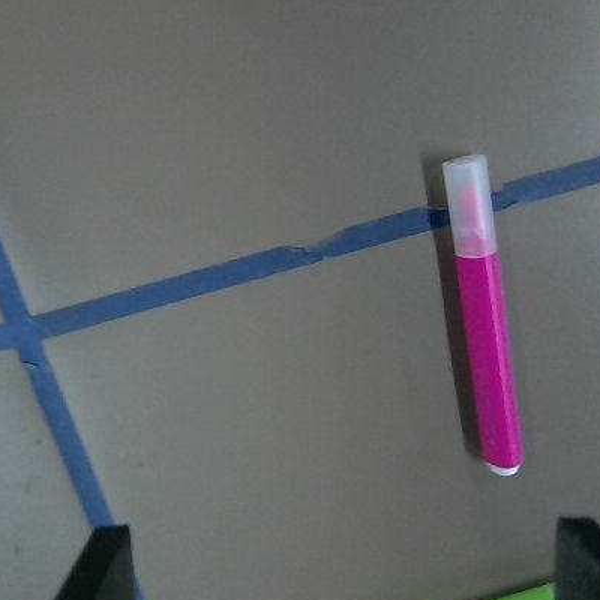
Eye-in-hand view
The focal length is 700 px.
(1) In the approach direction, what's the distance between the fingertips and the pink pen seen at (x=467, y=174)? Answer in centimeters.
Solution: 9.8 centimetres
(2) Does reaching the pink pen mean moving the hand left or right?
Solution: Right
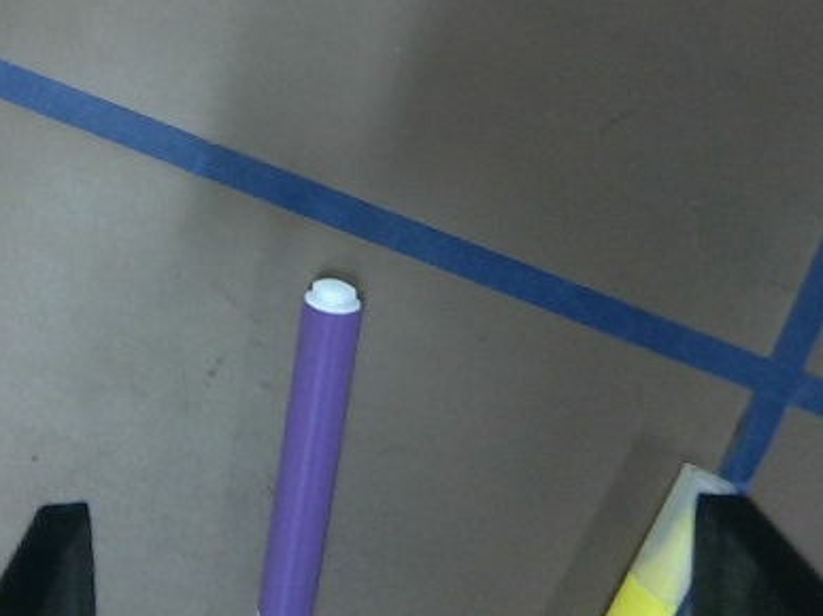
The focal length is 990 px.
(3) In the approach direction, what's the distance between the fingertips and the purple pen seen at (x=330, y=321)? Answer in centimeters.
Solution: 10.1 centimetres
